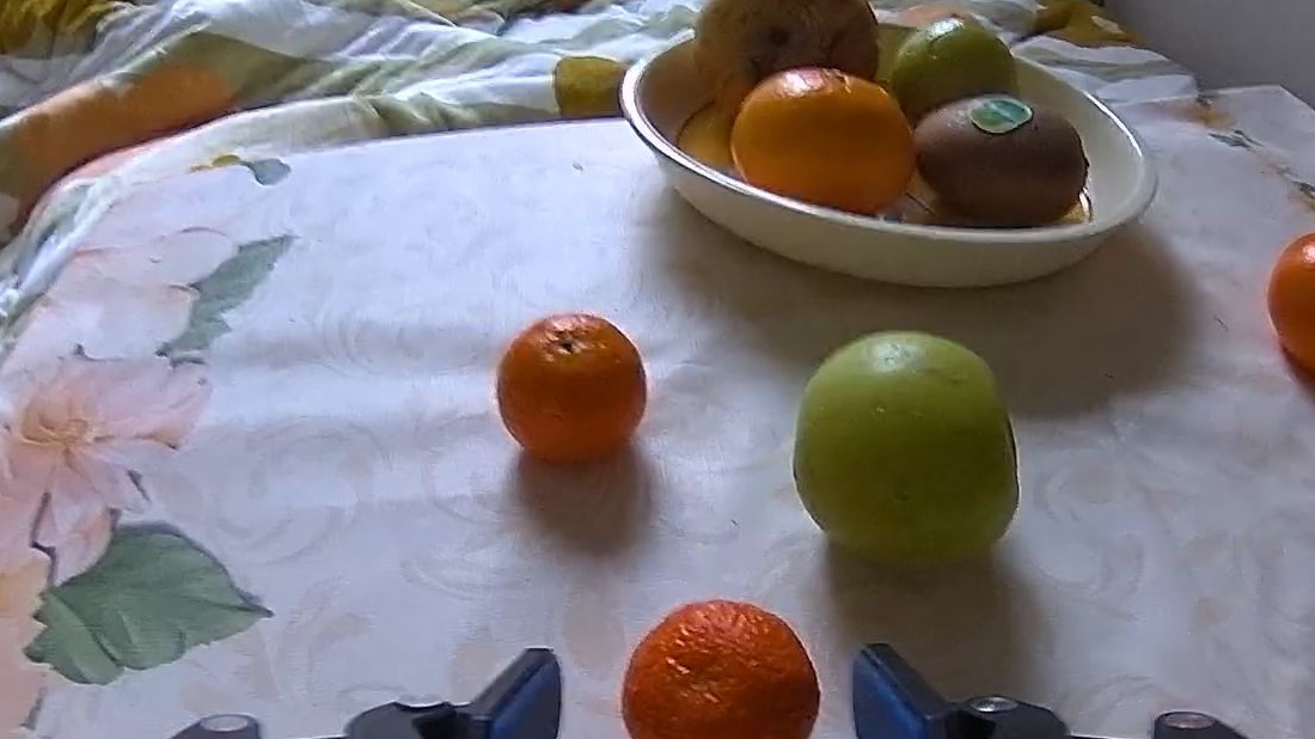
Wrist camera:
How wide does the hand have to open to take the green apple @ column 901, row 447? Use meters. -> 0.046m.
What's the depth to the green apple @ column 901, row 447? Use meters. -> 0.173m.
